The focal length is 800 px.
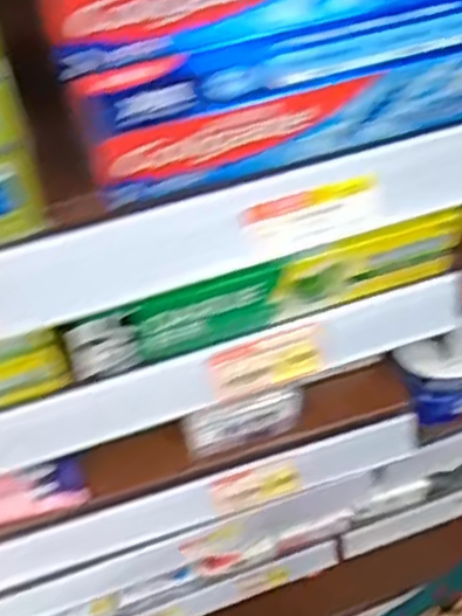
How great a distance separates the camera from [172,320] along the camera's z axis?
0.456 metres

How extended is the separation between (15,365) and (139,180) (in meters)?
0.158

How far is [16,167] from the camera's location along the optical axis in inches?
12.08

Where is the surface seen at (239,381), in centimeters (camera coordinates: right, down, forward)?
(0.5, 4.5, 50.7)

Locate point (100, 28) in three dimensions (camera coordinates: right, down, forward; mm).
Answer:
(-52, -112, 310)

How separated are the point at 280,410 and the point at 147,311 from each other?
0.208 m

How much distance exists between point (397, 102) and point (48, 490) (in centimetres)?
39.9

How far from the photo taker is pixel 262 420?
61.6 centimetres

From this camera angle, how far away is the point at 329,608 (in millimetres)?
1472

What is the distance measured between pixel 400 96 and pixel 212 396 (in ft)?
0.766

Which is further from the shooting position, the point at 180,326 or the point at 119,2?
the point at 180,326

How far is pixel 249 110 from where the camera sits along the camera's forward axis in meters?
0.328

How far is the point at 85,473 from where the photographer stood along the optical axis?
61.1 centimetres

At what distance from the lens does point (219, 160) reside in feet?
1.129

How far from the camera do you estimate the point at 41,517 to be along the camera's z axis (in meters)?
0.615

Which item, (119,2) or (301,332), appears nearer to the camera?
(119,2)

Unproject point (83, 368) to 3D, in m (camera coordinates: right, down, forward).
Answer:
(-0.085, 0.035, 0.462)

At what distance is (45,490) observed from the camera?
23.86 inches

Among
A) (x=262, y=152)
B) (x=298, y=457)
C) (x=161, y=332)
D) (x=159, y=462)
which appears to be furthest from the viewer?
(x=298, y=457)

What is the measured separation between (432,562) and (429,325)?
108.5 cm

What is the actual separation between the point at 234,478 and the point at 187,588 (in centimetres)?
42.8

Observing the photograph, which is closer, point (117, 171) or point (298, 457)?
point (117, 171)

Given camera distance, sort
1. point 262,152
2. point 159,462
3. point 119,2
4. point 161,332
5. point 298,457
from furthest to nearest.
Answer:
point 298,457 → point 159,462 → point 161,332 → point 262,152 → point 119,2
